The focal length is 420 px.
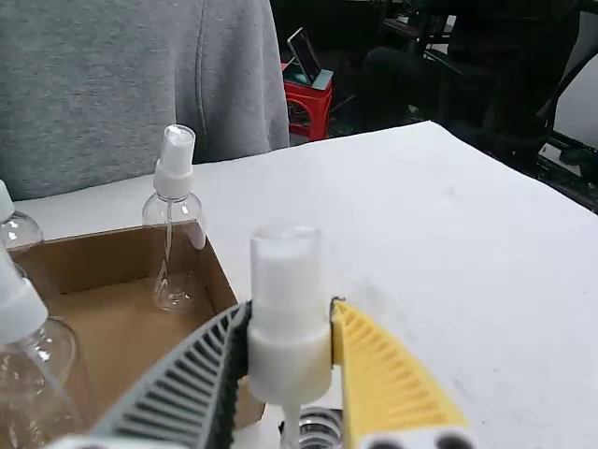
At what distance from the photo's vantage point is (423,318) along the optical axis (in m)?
0.344

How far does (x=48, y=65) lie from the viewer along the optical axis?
37.2cm

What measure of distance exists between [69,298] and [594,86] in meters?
2.473

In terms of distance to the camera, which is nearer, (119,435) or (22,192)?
(119,435)

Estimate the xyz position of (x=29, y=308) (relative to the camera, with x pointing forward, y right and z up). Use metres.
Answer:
(0.177, -0.113, -0.034)

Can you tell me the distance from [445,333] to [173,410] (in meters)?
0.293

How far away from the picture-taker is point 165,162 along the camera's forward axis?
0.850 feet

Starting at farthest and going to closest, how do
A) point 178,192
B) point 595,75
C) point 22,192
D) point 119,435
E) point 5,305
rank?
point 595,75 → point 22,192 → point 178,192 → point 5,305 → point 119,435

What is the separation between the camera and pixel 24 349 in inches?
7.26

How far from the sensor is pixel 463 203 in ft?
1.612

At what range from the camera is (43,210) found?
413mm

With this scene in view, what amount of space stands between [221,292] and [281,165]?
232 mm

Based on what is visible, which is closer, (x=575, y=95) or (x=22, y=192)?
(x=22, y=192)

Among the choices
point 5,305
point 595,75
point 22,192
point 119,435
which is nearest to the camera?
point 119,435

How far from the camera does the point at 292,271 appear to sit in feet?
0.343

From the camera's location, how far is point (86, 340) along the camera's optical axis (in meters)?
0.299

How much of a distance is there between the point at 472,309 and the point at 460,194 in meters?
0.188

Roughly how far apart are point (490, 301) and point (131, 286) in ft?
0.998

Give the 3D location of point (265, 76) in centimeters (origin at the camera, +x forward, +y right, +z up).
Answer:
(52.3, -4.3, 18.5)

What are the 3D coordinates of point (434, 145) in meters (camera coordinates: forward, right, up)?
(0.598, 0.189, 0.114)

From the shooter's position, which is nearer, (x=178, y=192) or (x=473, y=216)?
(x=178, y=192)

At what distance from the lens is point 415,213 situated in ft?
1.507

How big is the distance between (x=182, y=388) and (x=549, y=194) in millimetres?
577
